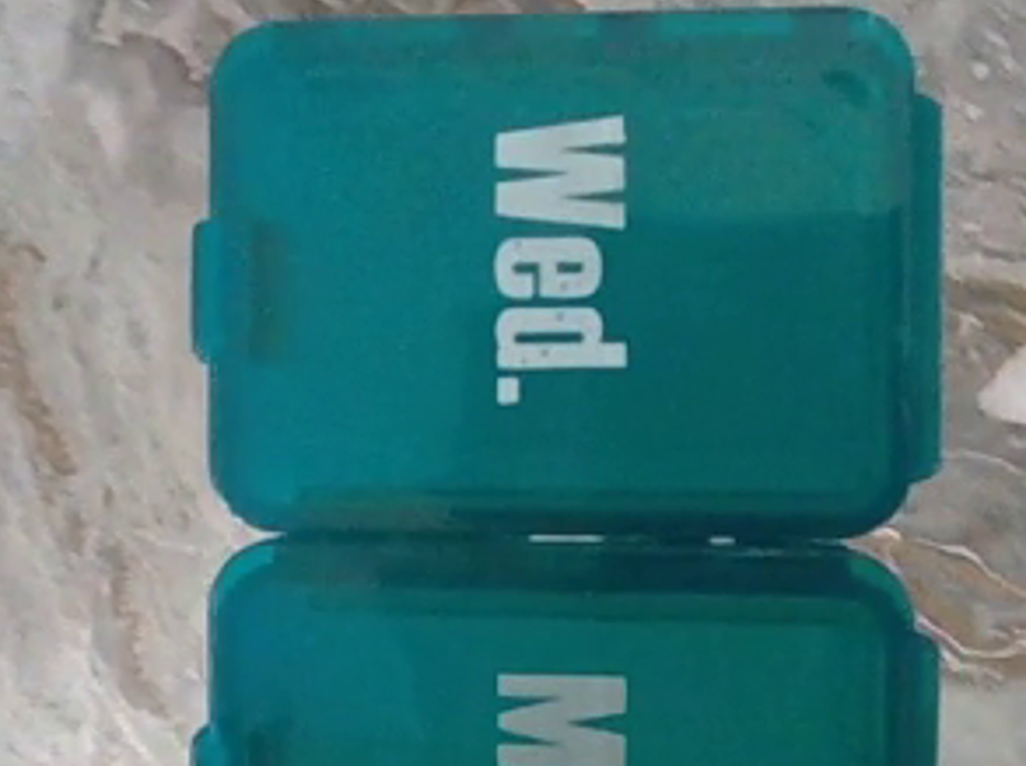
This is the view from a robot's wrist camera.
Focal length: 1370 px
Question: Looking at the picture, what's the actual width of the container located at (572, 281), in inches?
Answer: Around 1.1 in.

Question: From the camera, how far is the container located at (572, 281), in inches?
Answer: Around 2.9 in.

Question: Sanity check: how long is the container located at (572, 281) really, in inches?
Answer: Around 1.6 in.

